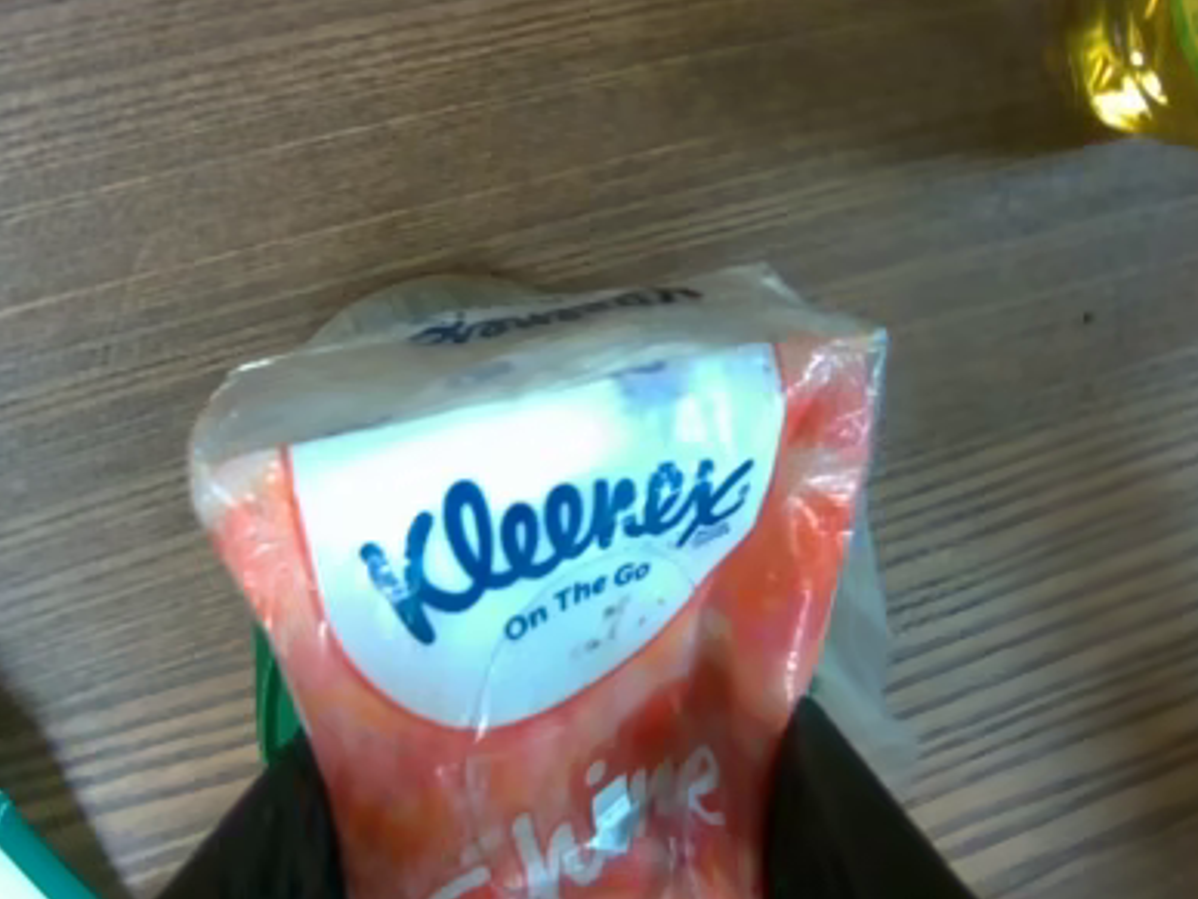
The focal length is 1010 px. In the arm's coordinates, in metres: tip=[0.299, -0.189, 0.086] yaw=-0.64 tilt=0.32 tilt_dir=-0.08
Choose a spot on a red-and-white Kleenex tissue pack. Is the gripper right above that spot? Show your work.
Red-and-white Kleenex tissue pack: pixel (560, 560)
Going straight down, the gripper lands at: (580, 762)
Offset right in the picture ≈ -0.006 m
Offset up in the picture ≈ 0.029 m
Picture right, in the arm's axes = (cos(yaw), sin(yaw)) = (cos(-0.64), sin(-0.64)) = (0.802, -0.597)
Picture up, in the arm's axes = (-sin(yaw), cos(yaw)) = (0.597, 0.802)
Move = offset right * picture right + offset up * picture up = -0.006 * (0.802, -0.597) + 0.029 * (0.597, 0.802) = (0.013, 0.027) m
Target = tip + move = (0.299, -0.189) + (0.013, 0.027) = (0.312, -0.162) m
Distance to move = sqrt(0.013^2 + 0.027^2) = 0.030 m
Lined up (within 0.02 m)? 0.030 >= 0.02, so no
